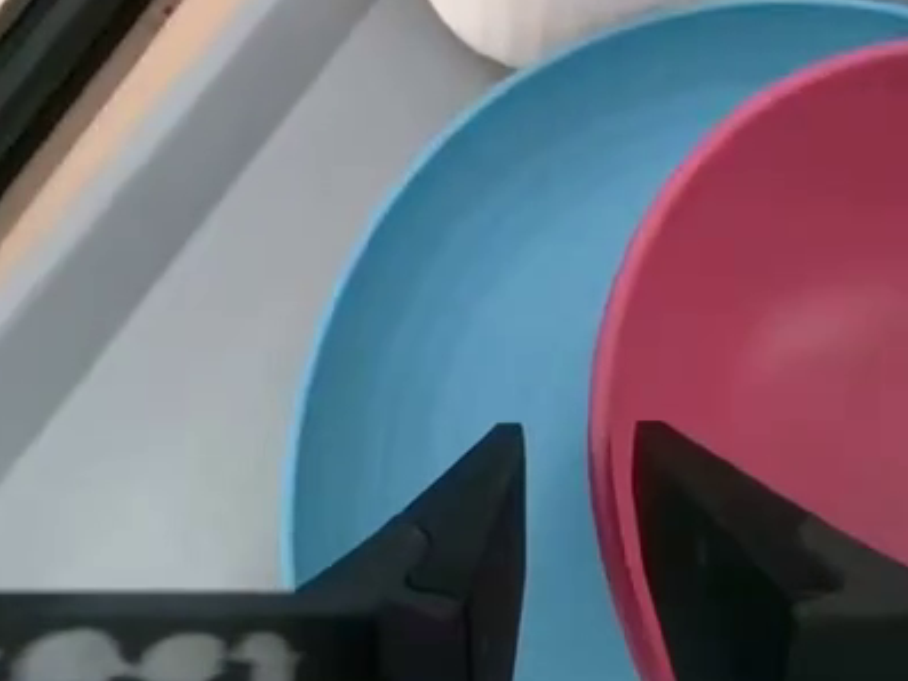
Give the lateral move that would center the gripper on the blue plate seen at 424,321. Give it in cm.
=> Left 3.4cm.
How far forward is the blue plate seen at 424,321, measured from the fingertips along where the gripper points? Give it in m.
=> 0.076m.
